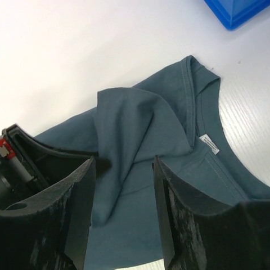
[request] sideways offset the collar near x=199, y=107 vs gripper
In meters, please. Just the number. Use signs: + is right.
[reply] 0.093
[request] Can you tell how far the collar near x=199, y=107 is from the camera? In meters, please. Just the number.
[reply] 0.288
